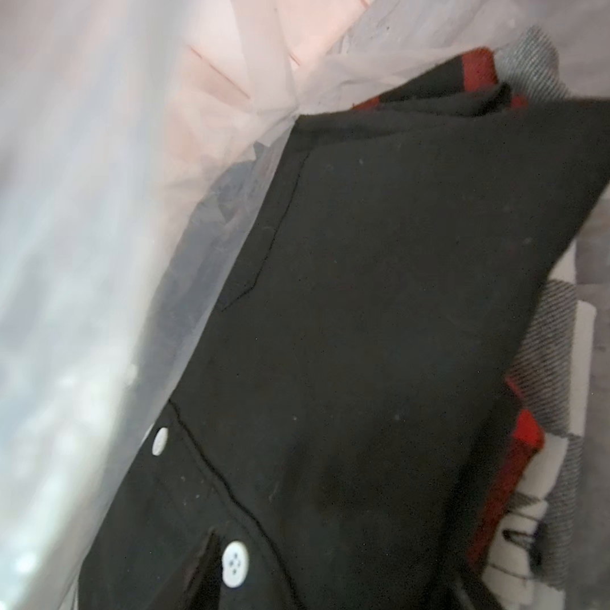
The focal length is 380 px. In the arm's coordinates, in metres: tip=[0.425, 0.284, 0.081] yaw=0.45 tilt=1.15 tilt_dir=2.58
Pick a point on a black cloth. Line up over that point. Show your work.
Black cloth: at (332, 418)
Spot straight below the gripper: (341, 553)
Gap right in the image ≈ -0.004 m
Gap up in the image ≈ 0.034 m
Image right, in the arm's axes = (cos(yaw), sin(yaw)) = (cos(0.45), sin(0.45)) = (0.900, 0.435)
Image up, in the arm's axes = (-sin(yaw), cos(yaw)) = (-0.435, 0.900)
Move = gap right × image right + gap up × image up = -0.004 × (0.900, 0.435) + 0.034 × (-0.435, 0.900) = (-0.018, 0.029) m
Target = tip + move = (0.425, 0.284) + (-0.018, 0.029) = (0.407, 0.313) m
Length of the move = √((-0.018)² + 0.029²) = 0.034 m
Lined up before moving (within 0.02 m)? 0.034 ≥ 0.02, so no
